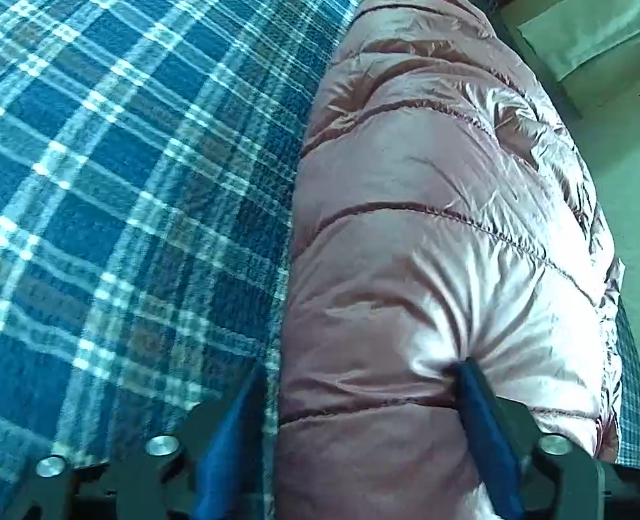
From the lens, the spot at x=233, y=332 is about 131 millimetres away.
The distance of the spot at x=192, y=420 from the spot at x=266, y=458 is about 40 millimetres.
Seen from the camera, of the spot at x=110, y=257 and the spot at x=192, y=420 the further one is the spot at x=110, y=257.
The spot at x=266, y=458 appears at a camera distance of 116 millimetres.
The image puts the spot at x=411, y=245 at a depth of 119 millimetres.
Judging by eye, the spot at x=31, y=138 is 104 millimetres from the camera.
